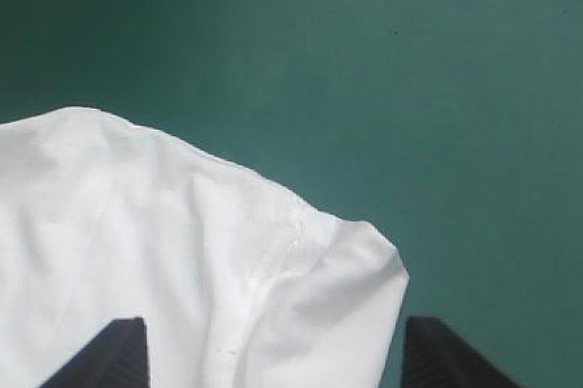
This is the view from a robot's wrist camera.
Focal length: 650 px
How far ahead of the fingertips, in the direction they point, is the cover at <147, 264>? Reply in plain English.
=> Looks like 10.2 inches.
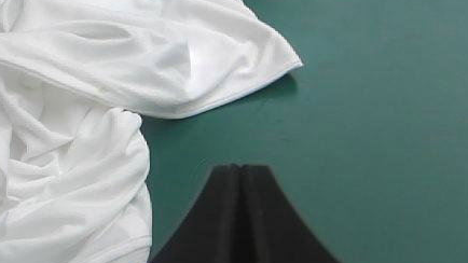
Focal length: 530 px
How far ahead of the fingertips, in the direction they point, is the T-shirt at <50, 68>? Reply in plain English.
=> Looks like 9.1 inches.
